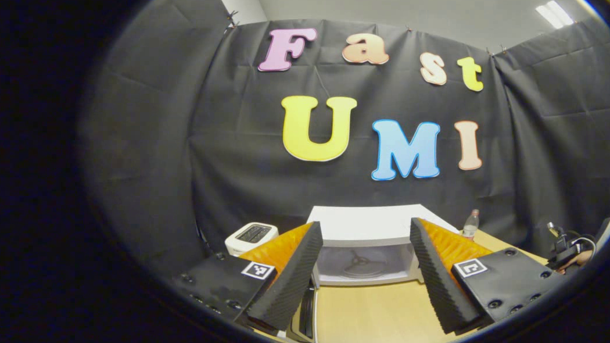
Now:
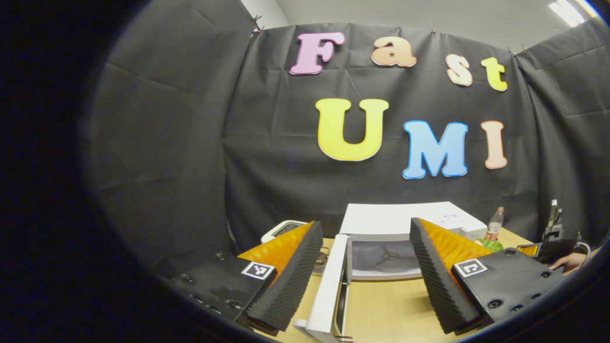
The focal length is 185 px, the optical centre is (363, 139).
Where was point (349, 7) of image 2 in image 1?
[328, 4]
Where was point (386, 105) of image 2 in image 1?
[354, 103]
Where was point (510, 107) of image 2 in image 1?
[485, 107]
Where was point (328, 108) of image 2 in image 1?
[294, 106]
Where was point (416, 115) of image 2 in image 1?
[387, 114]
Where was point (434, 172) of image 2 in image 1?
[404, 174]
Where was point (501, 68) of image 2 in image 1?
[478, 68]
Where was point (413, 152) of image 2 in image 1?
[382, 153]
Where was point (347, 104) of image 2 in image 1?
[313, 102]
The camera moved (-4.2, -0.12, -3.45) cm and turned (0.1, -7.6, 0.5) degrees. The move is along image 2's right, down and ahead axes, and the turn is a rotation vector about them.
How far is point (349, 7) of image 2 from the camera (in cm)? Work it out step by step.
Same point in image 1: (328, 4)
Lens distortion: too large to triangulate
Depth by eye ≈ 188.6 cm
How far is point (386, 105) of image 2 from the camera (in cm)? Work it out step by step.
Same point in image 1: (354, 103)
Lens distortion: small
Corrected for the turn = (354, 103) rotated by (-0.1, 7.6, -0.5) degrees = (378, 103)
Disparity in x = 378 − 386 = -8 px, too small to triangulate
Depth by eye ≈ 91.1 cm
